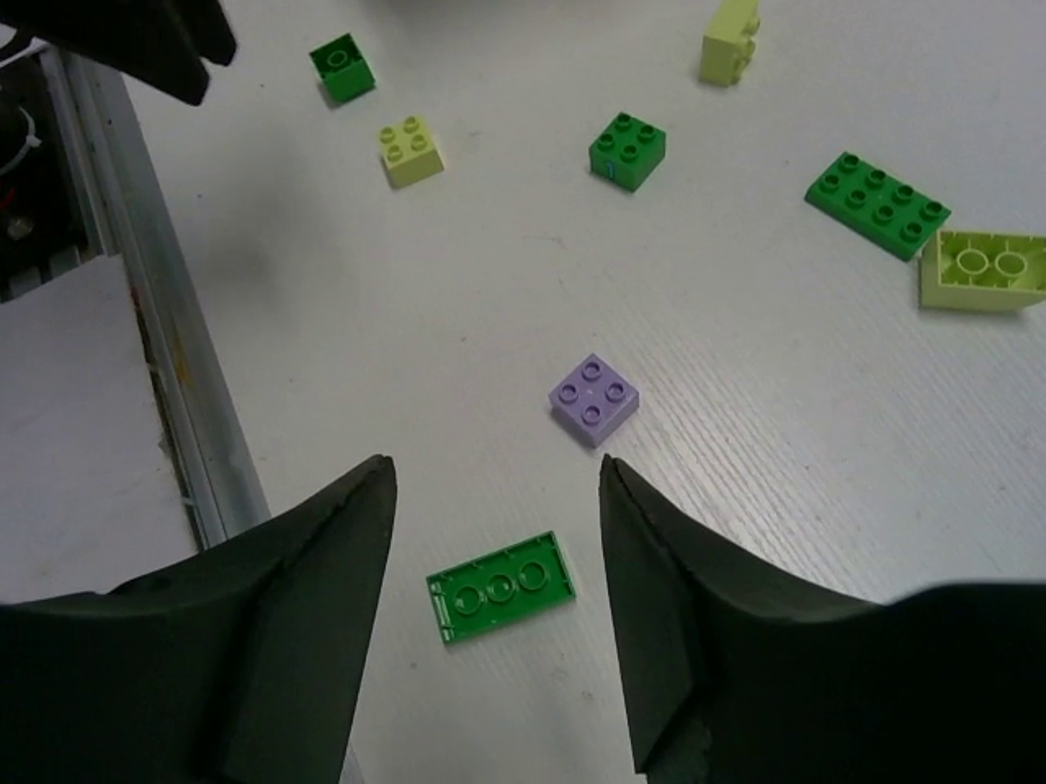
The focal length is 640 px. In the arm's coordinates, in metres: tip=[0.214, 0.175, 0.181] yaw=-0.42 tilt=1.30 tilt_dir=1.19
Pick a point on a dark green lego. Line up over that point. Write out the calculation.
Dark green lego: at (626, 151)
Going straight down, the gripper lands at: (560, 572)
Offset right in the image ~ 0.043 m
Offset up in the image ~ 0.226 m
Image right, in the arm's axes = (cos(yaw), sin(yaw)) = (cos(-0.42), sin(-0.42)) = (0.913, -0.408)
Image up, in the arm's axes = (-sin(yaw), cos(yaw)) = (0.408, 0.913)
Move = offset right * image right + offset up * image up = 0.043 * (0.913, -0.408) + 0.226 * (0.408, 0.913) = (0.131, 0.189) m
New position = tip + move = (0.214, 0.175) + (0.131, 0.189) = (0.345, 0.364) m
Length of the move = sqrt(0.131**2 + 0.189**2) = 0.230 m
Lined up to begin with (within 0.02 m)? 0.230 >= 0.02, so no
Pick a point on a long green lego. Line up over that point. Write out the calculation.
Long green lego: at (496, 588)
Going straight down, the gripper lands at: (560, 572)
Offset right in the image ~ -0.030 m
Offset up in the image ~ -0.006 m
Image right, in the arm's axes = (cos(yaw), sin(yaw)) = (cos(-0.42), sin(-0.42)) = (0.913, -0.408)
Image up, in the arm's axes = (-sin(yaw), cos(yaw)) = (0.408, 0.913)
Move = offset right * image right + offset up * image up = -0.030 * (0.913, -0.408) + (-0.006) * (0.408, 0.913) = (-0.030, 0.007) m
New position = tip + move = (0.214, 0.175) + (-0.030, 0.007) = (0.184, 0.182) m
Length of the move = sqrt((-0.030)**2 + 0.007**2) = 0.031 m
Lined up to begin with (within 0.02 m)? 0.031 >= 0.02, so no
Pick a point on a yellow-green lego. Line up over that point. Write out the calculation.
Yellow-green lego: at (971, 270)
Going straight down, the gripper lands at: (560, 572)
Offset right in the image ~ 0.204 m
Offset up in the image ~ 0.137 m
Image right, in the arm's axes = (cos(yaw), sin(yaw)) = (cos(-0.42), sin(-0.42)) = (0.913, -0.408)
Image up, in the arm's axes = (-sin(yaw), cos(yaw)) = (0.408, 0.913)
Move = offset right * image right + offset up * image up = 0.204 * (0.913, -0.408) + 0.137 * (0.408, 0.913) = (0.242, 0.042) m
New position = tip + move = (0.214, 0.175) + (0.242, 0.042) = (0.456, 0.217) m
Length of the move = sqrt(0.242**2 + 0.042**2) = 0.246 m
Lined up to begin with (within 0.02 m)? 0.246 >= 0.02, so no
